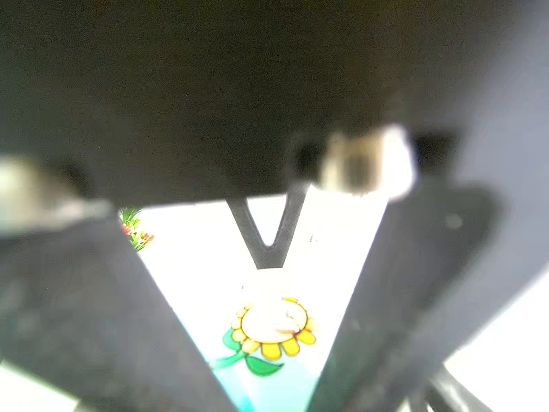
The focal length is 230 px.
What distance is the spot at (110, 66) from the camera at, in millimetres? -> 32mm.
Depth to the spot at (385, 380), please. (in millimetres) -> 58mm.
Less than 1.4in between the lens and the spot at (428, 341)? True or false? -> False.
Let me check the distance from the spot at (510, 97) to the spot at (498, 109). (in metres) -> 0.002m.
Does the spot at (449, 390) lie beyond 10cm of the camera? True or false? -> False.
